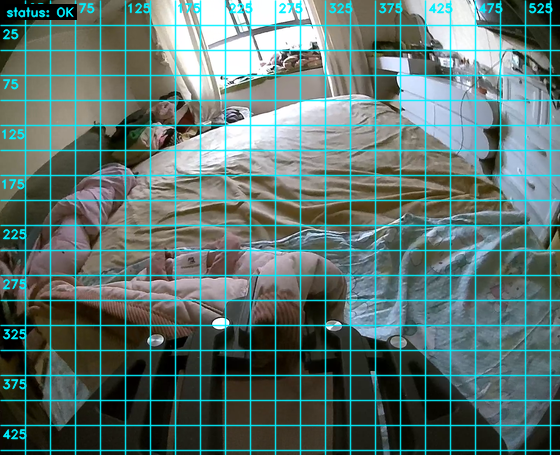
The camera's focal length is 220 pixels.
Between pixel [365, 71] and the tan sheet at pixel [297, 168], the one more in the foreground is the tan sheet at pixel [297, 168].
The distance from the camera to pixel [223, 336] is 67 millimetres.
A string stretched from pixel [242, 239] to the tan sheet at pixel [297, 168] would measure 279 millimetres.
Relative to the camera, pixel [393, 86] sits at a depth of 1775 millimetres.
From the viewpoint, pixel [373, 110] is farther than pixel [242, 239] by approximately 375 millimetres.
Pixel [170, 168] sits 1072 millimetres from the camera.
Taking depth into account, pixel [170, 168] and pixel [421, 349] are 1281 millimetres apart.
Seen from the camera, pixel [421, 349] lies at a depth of 204 millimetres.
